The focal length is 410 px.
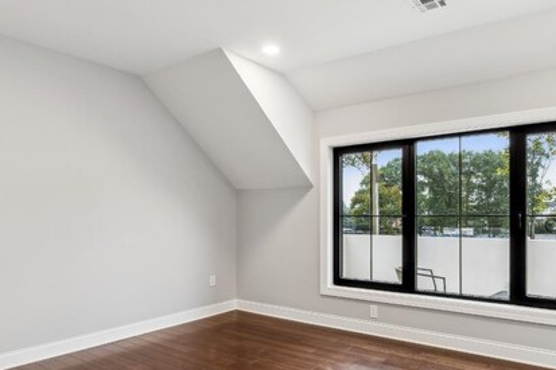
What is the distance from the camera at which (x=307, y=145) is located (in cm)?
468

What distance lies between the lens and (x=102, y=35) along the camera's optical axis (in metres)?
3.63

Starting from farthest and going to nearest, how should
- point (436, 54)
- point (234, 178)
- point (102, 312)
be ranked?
point (234, 178), point (102, 312), point (436, 54)

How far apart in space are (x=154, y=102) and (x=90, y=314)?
2.27m

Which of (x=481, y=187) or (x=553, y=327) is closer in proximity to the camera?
(x=553, y=327)

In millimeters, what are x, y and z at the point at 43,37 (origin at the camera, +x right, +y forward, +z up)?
(-1889, 3715, 1196)

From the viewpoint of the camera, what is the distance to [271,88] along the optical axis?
14.0 feet

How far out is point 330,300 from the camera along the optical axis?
14.7ft

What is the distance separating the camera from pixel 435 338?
3.64m

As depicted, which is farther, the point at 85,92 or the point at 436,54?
the point at 85,92

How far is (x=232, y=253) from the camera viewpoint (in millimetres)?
5440

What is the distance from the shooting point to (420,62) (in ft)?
11.8

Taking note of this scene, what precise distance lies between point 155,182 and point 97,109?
903mm

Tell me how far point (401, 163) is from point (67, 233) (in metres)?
3.26

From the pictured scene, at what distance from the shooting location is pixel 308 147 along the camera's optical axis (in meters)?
4.70

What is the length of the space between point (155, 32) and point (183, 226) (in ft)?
7.19

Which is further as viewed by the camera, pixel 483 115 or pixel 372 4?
pixel 483 115

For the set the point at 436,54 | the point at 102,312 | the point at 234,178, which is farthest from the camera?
the point at 234,178

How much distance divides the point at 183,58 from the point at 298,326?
3.00m

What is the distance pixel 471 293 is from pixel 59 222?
383cm

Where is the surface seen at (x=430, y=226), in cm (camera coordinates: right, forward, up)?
(152, 395, -42)

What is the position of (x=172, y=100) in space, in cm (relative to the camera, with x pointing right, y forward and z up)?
(-111, 468, 90)

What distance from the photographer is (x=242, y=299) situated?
5.38m
